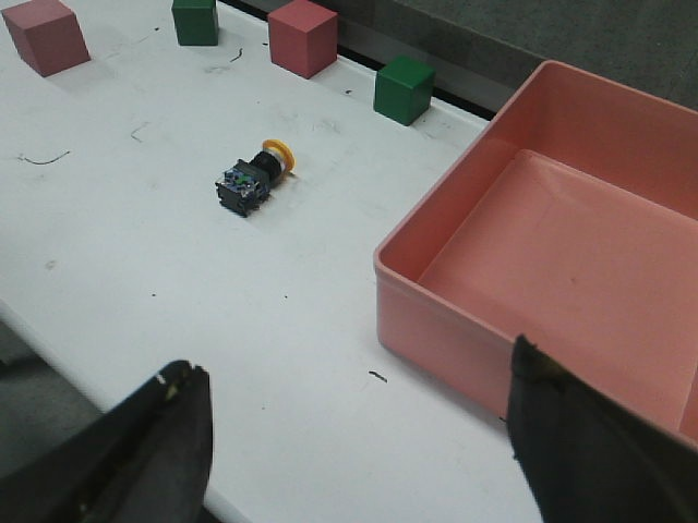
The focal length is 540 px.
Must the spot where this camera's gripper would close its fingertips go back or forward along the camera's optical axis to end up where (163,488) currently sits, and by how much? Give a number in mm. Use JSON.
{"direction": "back", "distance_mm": 25}

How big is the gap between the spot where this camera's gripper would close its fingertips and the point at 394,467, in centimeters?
28.1

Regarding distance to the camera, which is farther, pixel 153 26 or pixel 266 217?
pixel 153 26

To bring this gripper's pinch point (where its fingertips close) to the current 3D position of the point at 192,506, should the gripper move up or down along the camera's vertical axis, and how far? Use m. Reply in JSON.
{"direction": "down", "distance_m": 0.018}

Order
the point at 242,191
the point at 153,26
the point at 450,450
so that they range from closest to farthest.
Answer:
the point at 450,450 < the point at 242,191 < the point at 153,26

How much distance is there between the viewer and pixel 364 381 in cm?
40.9

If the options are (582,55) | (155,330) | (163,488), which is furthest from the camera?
(582,55)

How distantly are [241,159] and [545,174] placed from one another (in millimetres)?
310

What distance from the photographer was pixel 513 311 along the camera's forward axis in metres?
0.45

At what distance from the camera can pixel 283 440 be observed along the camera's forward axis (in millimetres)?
379

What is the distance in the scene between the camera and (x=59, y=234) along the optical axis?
48.7 centimetres

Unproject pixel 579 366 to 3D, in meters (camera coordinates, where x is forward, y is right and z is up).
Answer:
(0.424, 0.183, -0.092)

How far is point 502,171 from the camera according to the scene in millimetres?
555

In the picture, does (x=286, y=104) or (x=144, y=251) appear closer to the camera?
(x=144, y=251)

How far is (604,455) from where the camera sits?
7.6 centimetres

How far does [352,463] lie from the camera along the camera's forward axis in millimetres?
371

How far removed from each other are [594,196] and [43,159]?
0.56 meters

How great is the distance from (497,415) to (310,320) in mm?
161

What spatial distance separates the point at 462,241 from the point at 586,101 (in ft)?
0.59

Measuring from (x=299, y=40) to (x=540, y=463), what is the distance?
0.60 meters

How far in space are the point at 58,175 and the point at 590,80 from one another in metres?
0.52

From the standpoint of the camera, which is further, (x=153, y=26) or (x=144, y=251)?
(x=153, y=26)

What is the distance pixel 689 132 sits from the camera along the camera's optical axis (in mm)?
478

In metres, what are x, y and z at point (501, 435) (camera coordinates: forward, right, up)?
(0.387, 0.111, -0.134)

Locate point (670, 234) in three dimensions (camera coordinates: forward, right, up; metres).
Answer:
(0.514, 0.308, 0.013)

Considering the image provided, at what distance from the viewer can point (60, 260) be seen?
0.47 m

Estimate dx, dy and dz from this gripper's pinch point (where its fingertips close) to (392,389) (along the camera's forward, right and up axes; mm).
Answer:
(289, 32, -74)
